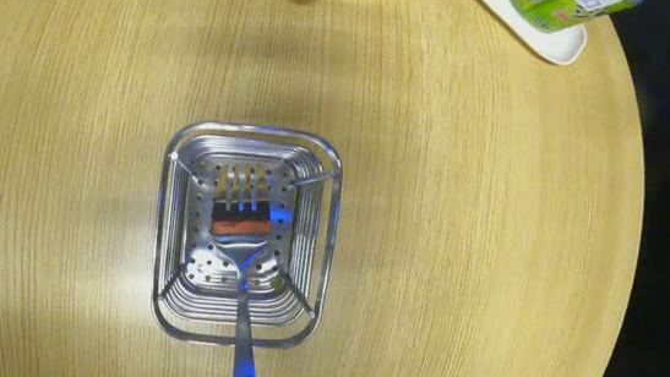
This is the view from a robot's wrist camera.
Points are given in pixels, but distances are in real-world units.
The vector from pixel (277, 324) to pixel (481, 54) has a length of 12 in.
As the crow flies, the wooden counter @ (39, 247) to pixel (281, 37) is 9 in.
The wooden counter @ (39, 247) lies at roughly 9 in from the camera.
In this photo, of pixel (97, 185) and pixel (481, 54), the more distant one is pixel (481, 54).
In this image, the depth of pixel (277, 324) is roughly 10 in.
